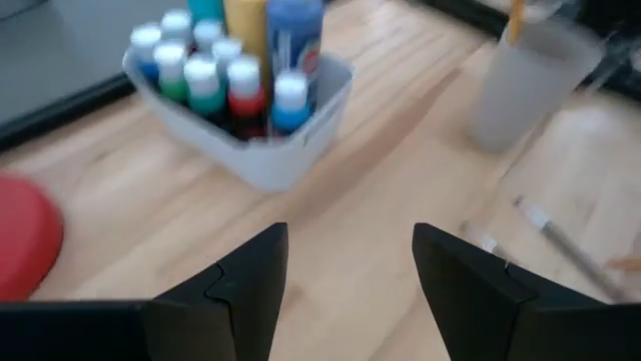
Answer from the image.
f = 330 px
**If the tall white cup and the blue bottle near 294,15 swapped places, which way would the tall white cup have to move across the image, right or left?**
left

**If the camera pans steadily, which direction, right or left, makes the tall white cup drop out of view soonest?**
left

